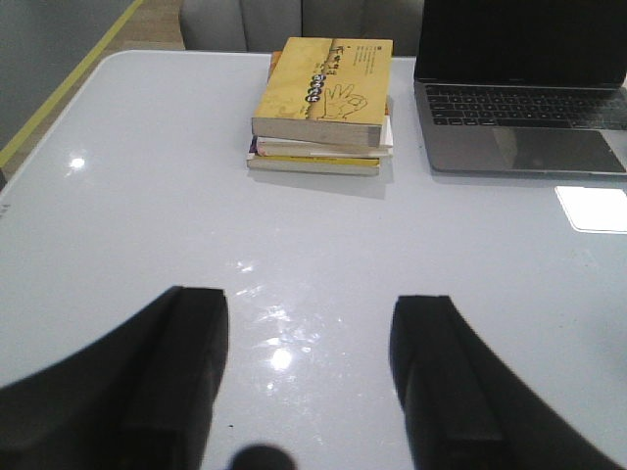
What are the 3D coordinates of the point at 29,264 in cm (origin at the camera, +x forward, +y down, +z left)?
(45.2, 4.8, 26.5)

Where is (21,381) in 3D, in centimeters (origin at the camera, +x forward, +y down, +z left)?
(7.2, 2.5, 4.4)

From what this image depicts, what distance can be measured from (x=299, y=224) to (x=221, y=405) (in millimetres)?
198

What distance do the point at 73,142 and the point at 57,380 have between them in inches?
23.27

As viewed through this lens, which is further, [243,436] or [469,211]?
[469,211]

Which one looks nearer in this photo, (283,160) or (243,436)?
(243,436)

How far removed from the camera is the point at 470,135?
601 mm

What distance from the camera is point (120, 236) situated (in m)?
0.481

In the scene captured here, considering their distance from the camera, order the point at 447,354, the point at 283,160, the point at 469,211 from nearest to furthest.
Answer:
the point at 447,354 → the point at 469,211 → the point at 283,160

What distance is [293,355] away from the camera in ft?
1.273

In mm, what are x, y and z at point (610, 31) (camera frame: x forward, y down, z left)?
(654, -245, -401)

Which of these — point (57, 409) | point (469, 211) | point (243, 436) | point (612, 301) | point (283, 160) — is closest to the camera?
point (57, 409)

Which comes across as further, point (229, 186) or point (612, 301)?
point (229, 186)

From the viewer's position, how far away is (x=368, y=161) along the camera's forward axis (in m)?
0.549

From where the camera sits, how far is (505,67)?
0.685m

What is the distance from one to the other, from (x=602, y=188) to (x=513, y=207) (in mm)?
113

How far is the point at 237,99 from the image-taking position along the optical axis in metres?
0.675

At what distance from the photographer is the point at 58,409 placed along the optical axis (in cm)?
6.6

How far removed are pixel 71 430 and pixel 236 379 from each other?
327 millimetres

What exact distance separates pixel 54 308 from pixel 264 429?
0.214 metres

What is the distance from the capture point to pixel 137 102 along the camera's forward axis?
2.178 ft

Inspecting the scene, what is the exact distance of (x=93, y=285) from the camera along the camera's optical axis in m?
0.437

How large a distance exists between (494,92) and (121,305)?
1.806ft
